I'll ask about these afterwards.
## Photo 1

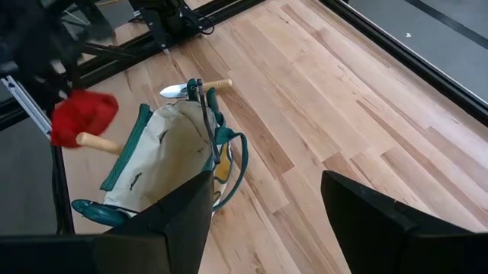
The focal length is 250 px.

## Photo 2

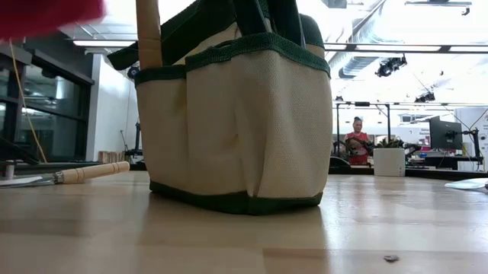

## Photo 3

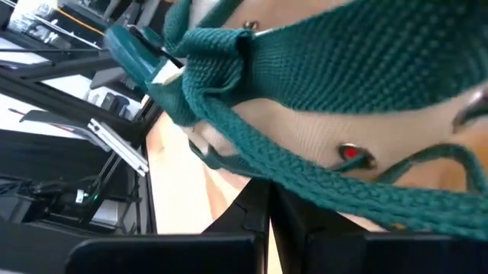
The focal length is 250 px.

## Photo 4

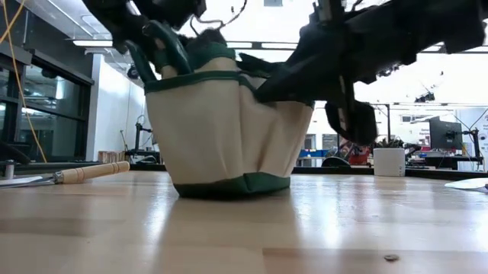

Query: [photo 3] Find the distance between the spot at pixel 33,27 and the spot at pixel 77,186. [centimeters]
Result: approx. 313.7 cm
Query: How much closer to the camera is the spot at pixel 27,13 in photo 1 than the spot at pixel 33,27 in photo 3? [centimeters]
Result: 239.8 cm
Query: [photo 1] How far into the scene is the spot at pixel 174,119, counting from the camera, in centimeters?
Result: approx. 37.1 cm
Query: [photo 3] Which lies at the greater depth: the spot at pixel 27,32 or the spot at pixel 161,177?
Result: the spot at pixel 27,32
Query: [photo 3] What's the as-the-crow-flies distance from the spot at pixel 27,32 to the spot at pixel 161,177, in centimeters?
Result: approx. 345.8 cm
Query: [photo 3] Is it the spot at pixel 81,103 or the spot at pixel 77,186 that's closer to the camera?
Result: the spot at pixel 81,103
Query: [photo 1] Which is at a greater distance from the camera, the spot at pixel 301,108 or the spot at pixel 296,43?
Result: the spot at pixel 296,43
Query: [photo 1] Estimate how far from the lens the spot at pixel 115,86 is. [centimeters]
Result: approx. 61.5 cm
